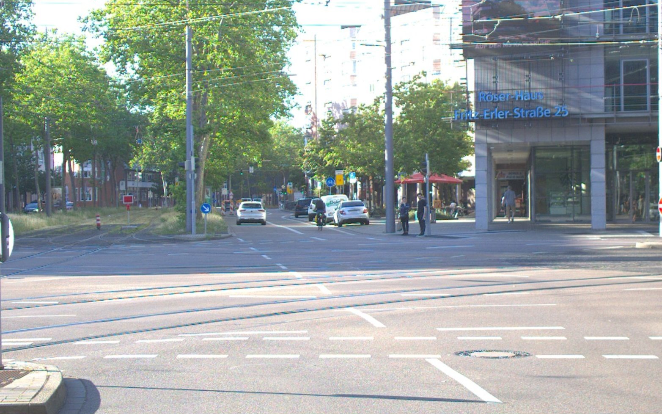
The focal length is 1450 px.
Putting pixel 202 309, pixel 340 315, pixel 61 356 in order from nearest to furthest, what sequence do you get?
pixel 61 356
pixel 340 315
pixel 202 309

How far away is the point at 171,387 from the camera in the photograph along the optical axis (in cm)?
1193

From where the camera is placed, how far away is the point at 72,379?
1169cm

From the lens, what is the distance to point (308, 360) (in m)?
14.0

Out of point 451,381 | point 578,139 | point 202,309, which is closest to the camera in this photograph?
point 451,381

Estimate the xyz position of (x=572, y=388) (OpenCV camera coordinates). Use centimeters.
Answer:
(200, 150, 1201)

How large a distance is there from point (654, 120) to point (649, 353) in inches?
1935

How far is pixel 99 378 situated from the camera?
12616 millimetres

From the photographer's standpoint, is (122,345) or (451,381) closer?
(451,381)

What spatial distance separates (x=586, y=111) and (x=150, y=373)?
2039 inches

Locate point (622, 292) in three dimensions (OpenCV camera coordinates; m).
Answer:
(4.65, 1.36, 23.11)

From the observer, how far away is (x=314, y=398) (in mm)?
11405

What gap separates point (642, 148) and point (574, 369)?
55888mm

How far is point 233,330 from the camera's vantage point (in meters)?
17.4

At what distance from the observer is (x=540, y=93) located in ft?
205

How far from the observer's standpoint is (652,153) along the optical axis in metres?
67.7

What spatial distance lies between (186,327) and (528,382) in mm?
6644

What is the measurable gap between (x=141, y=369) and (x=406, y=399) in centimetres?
309

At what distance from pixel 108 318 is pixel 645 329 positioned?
706 centimetres

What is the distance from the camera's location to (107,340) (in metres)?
16.5

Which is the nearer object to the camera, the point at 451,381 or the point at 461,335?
the point at 451,381

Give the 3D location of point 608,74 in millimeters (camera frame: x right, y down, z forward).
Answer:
(11995, -5688, 62725)

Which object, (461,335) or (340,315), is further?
(340,315)
